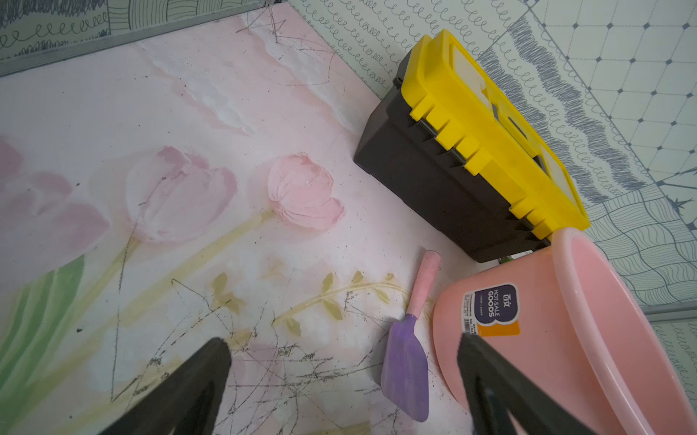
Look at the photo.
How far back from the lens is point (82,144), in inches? roughly 8 inches
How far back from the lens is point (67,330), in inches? roughly 6 inches
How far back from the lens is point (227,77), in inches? roughly 13 inches
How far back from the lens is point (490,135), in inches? roughly 12 inches
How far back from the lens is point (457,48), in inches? roughly 14 inches
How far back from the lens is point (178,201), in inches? roughly 9 inches
